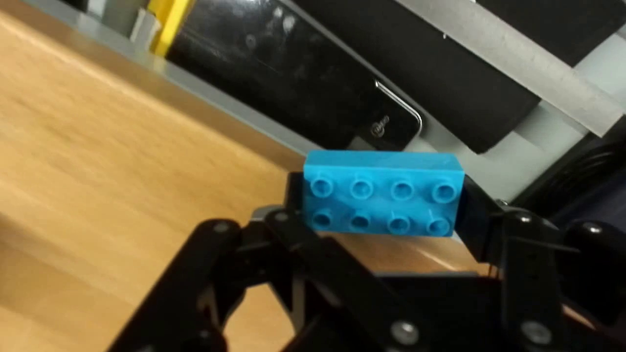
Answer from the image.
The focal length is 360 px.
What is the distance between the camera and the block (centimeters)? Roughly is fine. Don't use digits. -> Fifteen centimetres
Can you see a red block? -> No
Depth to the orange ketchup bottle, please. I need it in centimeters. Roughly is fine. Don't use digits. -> Not in the image
